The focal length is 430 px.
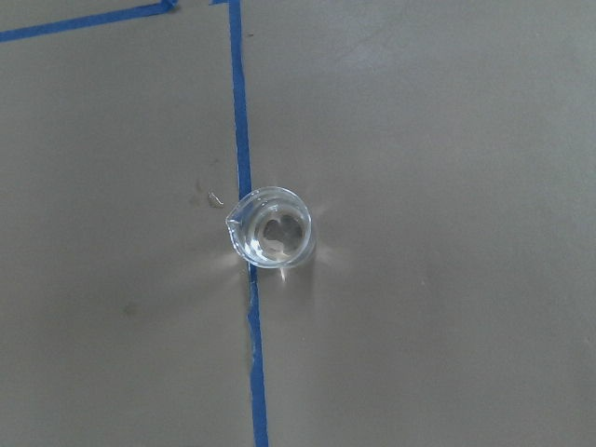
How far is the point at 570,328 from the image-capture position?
285 mm

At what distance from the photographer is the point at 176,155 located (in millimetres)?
340

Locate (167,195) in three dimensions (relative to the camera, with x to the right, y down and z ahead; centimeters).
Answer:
(-10.3, -2.1, 33.6)

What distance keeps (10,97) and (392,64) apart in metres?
0.32

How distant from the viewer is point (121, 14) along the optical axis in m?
0.36

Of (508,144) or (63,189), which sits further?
(63,189)

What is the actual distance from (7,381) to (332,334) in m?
0.26

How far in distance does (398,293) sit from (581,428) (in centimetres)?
14.2

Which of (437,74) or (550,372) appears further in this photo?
(437,74)

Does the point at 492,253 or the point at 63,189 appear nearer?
the point at 492,253

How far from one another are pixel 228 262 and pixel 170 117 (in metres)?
0.13

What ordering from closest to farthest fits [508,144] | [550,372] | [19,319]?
[550,372] < [508,144] < [19,319]

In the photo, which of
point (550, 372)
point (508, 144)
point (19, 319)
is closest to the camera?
point (550, 372)

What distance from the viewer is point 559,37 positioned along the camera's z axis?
0.31m

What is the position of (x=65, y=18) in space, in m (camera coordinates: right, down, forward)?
(-0.202, -0.177, 0.371)

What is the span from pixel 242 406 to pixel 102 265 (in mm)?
151

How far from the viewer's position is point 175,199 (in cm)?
33.5

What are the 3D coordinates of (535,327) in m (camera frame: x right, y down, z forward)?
(0.158, 0.071, 0.288)

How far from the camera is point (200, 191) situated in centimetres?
33.3

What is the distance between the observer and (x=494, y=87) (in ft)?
1.03

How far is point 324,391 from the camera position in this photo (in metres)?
0.30

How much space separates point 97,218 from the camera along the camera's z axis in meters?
0.34

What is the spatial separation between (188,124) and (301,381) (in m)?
0.21
